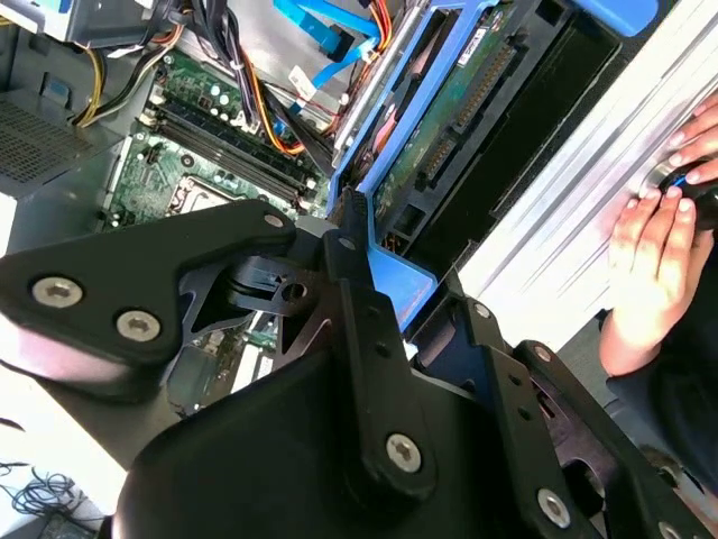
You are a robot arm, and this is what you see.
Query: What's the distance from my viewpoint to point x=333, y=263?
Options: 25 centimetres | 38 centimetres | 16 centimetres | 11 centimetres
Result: 11 centimetres
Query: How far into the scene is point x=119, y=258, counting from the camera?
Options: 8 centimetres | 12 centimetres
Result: 8 centimetres
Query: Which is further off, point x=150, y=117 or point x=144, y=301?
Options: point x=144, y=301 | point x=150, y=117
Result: point x=150, y=117
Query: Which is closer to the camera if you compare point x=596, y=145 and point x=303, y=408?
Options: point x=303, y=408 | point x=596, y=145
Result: point x=303, y=408
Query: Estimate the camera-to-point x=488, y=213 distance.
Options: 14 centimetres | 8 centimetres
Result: 14 centimetres
